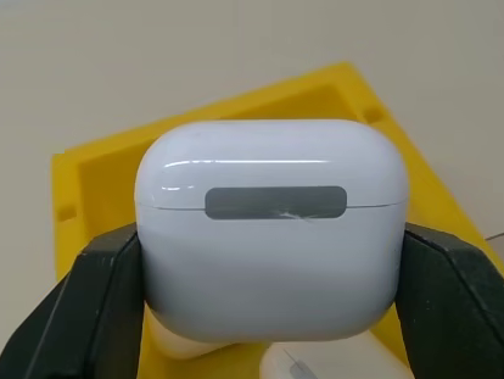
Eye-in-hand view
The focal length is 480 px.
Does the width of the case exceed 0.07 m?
nope

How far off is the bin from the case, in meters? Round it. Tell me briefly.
~0.12 m

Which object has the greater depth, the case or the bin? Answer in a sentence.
I'd go with the bin.

